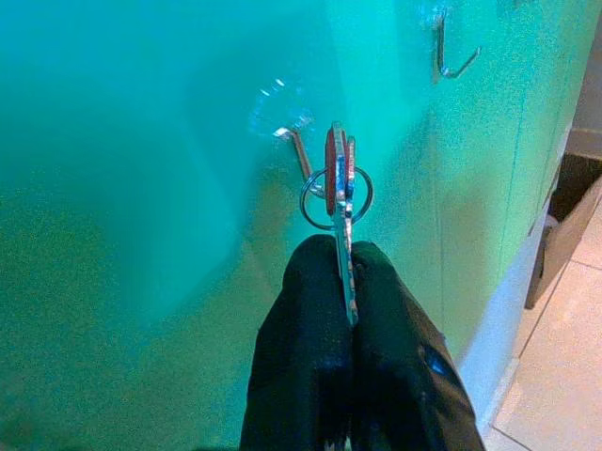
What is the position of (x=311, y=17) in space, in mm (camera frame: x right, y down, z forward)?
(2, -53, 95)

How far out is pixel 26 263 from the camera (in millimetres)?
69

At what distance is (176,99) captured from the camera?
77mm

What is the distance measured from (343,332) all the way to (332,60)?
7.6cm

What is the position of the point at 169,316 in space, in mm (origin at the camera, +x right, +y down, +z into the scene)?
(-33, 22, 94)

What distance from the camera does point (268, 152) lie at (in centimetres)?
10.0

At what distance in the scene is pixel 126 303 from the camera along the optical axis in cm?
8.4

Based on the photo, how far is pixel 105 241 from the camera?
77 mm

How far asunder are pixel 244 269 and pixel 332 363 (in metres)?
0.051

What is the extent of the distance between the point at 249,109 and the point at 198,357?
0.067m

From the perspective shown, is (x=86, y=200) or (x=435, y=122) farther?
(x=435, y=122)

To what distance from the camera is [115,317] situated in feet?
0.275

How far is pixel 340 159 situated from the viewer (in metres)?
0.080

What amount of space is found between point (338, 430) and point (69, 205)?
0.063 metres

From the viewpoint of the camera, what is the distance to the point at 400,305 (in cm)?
6.8

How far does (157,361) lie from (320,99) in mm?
82

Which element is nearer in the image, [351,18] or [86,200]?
[86,200]

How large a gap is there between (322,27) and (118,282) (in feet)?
0.261

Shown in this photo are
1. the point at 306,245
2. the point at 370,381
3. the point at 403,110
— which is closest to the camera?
the point at 370,381

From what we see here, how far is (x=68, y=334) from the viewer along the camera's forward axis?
78mm

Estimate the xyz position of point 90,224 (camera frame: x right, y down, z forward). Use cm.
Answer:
(-4.1, -0.1, 7.4)

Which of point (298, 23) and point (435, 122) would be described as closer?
point (298, 23)

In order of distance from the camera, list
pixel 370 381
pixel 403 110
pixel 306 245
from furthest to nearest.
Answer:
pixel 403 110
pixel 306 245
pixel 370 381
